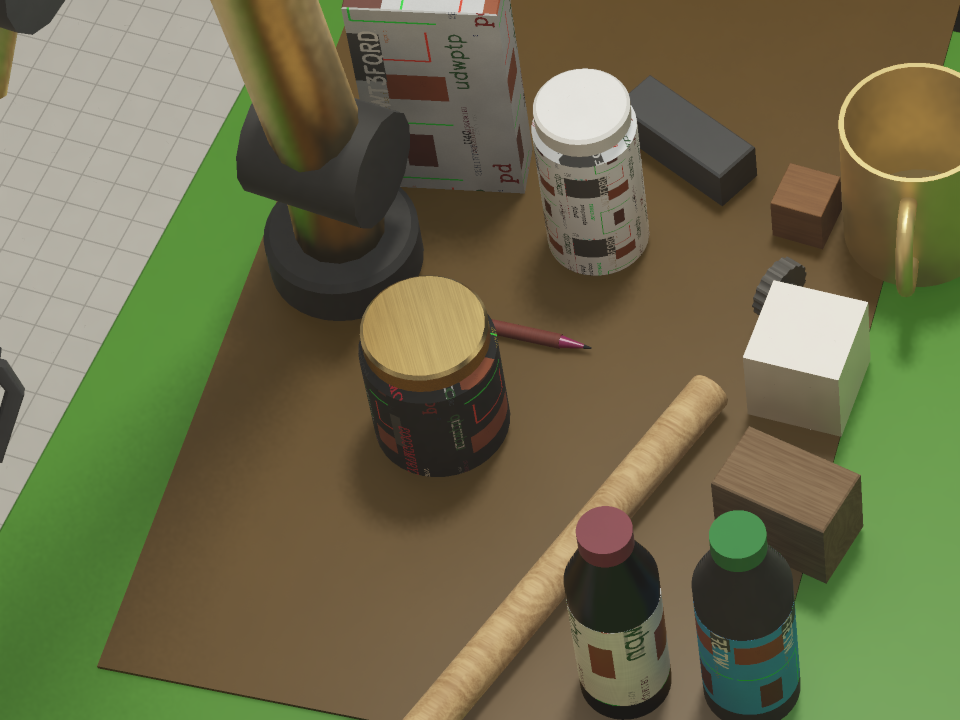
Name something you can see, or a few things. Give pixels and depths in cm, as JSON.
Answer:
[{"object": "cube", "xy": [806, 206], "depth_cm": 234.1}]

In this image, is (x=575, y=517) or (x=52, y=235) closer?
(x=575, y=517)

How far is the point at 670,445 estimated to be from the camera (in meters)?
2.26

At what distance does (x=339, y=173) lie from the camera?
2266 mm

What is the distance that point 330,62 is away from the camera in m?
2.21

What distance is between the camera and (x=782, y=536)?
7.253 feet

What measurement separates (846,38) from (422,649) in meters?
0.50

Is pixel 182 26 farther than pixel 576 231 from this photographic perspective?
Yes

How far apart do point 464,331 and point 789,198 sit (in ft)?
0.78

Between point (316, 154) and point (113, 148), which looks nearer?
point (316, 154)

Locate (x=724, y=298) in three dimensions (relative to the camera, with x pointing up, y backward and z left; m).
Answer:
(0.036, -2.348, -0.144)

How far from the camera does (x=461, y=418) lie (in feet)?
7.37

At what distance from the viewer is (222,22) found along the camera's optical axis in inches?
84.88

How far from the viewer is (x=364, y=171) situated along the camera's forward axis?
2269mm

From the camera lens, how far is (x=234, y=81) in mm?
3570

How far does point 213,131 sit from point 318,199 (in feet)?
4.17

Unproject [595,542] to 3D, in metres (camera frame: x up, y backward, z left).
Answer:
(-0.095, -2.076, -0.060)

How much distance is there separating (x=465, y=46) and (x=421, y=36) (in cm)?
2.6
